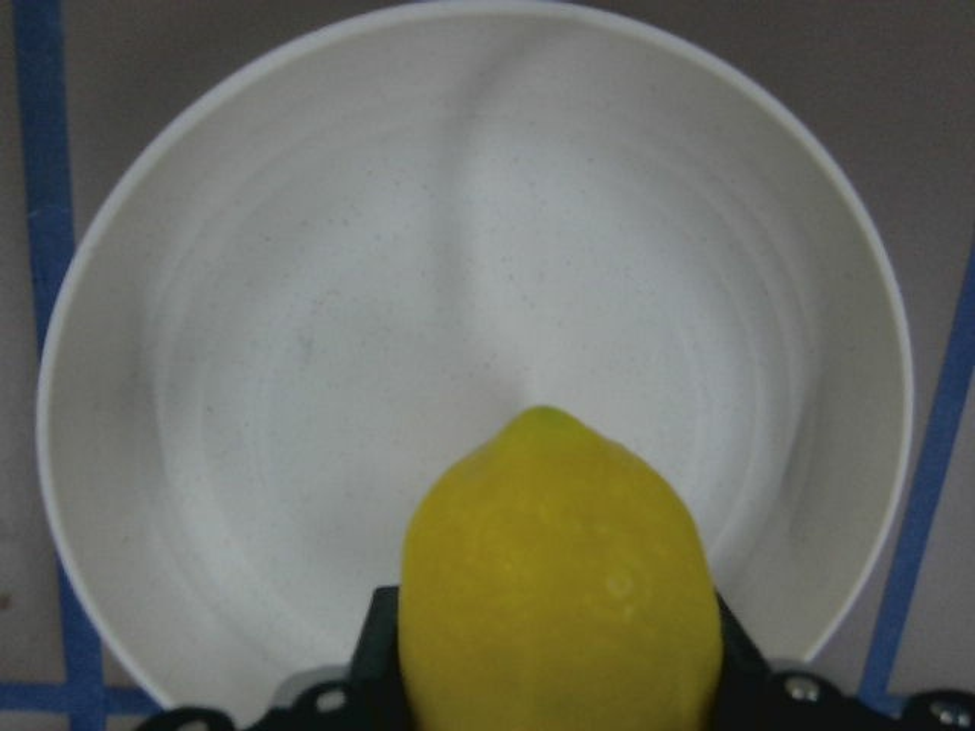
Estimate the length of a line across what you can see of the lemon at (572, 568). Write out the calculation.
True size ≈ 5.3 cm
Edge pixels: (402, 568), (707, 568)
Size in the image = 707 - 402 = 305 px
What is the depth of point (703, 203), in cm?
16.7
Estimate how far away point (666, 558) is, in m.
0.116
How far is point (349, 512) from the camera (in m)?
0.185
